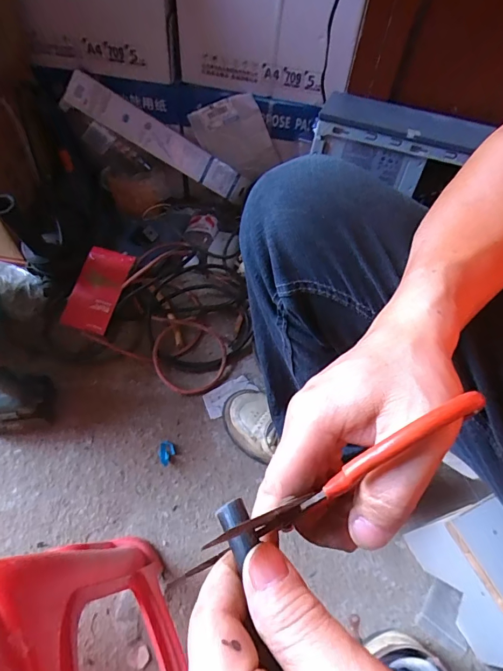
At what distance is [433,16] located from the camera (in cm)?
50.3

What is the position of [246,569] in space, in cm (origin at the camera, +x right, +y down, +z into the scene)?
(-0.2, 8.8, 15.5)

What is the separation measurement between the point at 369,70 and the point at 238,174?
1.245 feet

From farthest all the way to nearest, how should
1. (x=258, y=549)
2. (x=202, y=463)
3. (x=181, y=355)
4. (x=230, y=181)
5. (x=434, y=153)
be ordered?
(x=230, y=181)
(x=181, y=355)
(x=202, y=463)
(x=434, y=153)
(x=258, y=549)

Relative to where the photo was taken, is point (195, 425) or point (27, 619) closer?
point (27, 619)

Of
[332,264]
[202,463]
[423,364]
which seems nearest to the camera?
[423,364]

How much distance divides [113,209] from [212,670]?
0.873m

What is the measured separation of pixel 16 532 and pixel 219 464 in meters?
0.303

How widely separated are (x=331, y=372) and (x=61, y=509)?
0.569 m

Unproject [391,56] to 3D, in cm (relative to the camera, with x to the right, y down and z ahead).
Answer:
(18.5, -36.9, 54.2)

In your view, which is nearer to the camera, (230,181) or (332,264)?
(332,264)

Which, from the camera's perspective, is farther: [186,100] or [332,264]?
[186,100]

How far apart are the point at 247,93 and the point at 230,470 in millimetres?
674

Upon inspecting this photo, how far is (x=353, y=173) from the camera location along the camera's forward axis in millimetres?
323

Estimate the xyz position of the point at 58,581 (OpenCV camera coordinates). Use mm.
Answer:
(-143, 183, 305)

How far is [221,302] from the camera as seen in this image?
0.832 metres

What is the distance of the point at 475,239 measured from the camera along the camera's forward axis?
26.1 centimetres

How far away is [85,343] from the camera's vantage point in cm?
74.6

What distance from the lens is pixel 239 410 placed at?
0.655m

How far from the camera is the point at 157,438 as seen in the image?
26.77 inches

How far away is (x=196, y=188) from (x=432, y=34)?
0.506 meters

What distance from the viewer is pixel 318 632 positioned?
0.136 meters

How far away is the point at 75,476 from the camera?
0.639 metres
